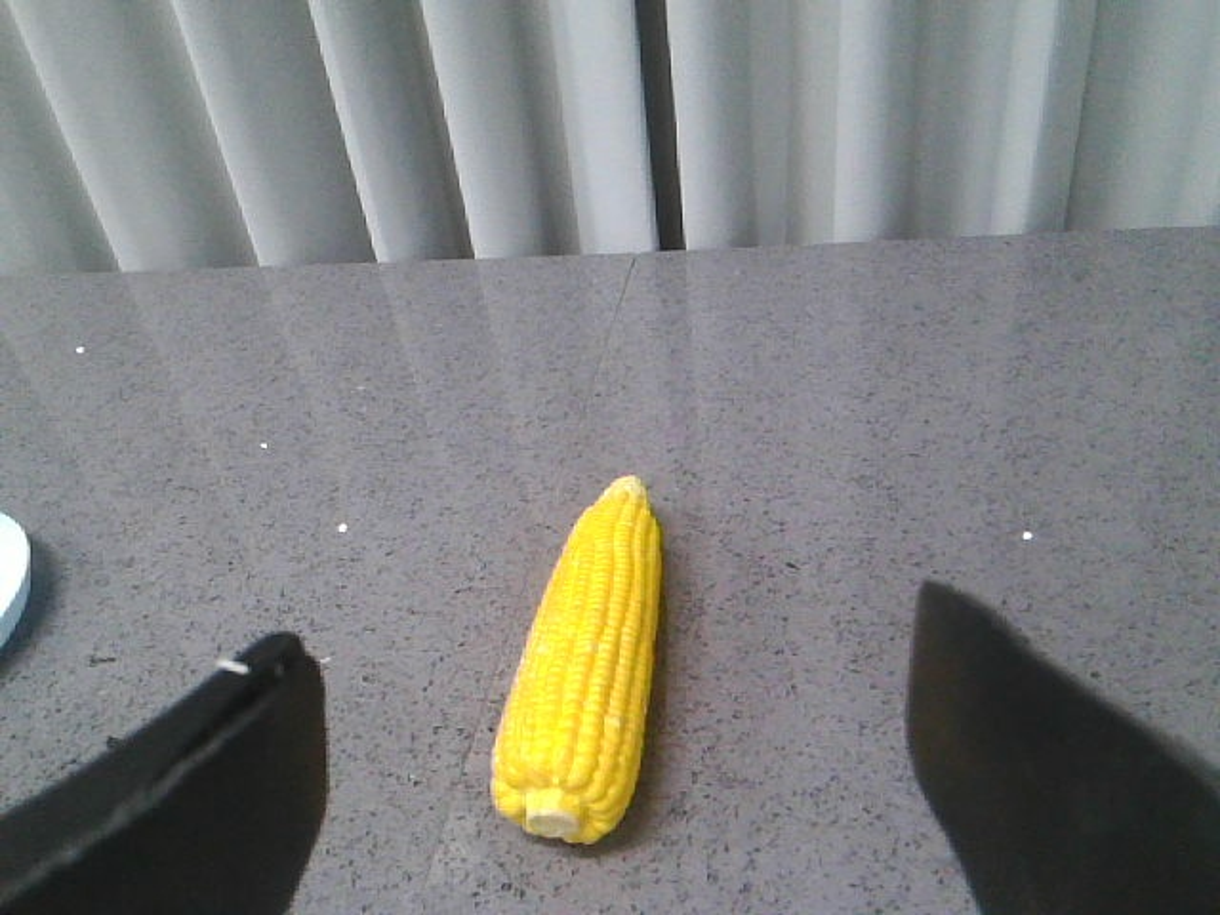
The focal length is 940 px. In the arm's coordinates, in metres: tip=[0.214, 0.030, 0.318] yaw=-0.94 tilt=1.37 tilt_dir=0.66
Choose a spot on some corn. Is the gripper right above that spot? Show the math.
Corn: at (582, 664)
Going straight down, the gripper lands: below the image
Offset right in the image: about -0.035 m
Offset up in the image: about 0.158 m
Image right, in the arm's axes = (cos(yaw), sin(yaw)) = (cos(-0.94), sin(-0.94)) = (0.590, -0.808)
Image up, in the arm's axes = (-sin(yaw), cos(yaw)) = (0.808, 0.590)
Move = offset right * image right + offset up * image up = -0.035 * (0.590, -0.808) + 0.158 * (0.808, 0.590) = (0.107, 0.121) m
Target = tip + move = (0.214, 0.030) + (0.107, 0.121) = (0.321, 0.151) m
Distance to move = sqrt(0.107^2 + 0.121^2) = 0.162 m
Lined up (within 0.02 m)? 0.162 >= 0.02, so no
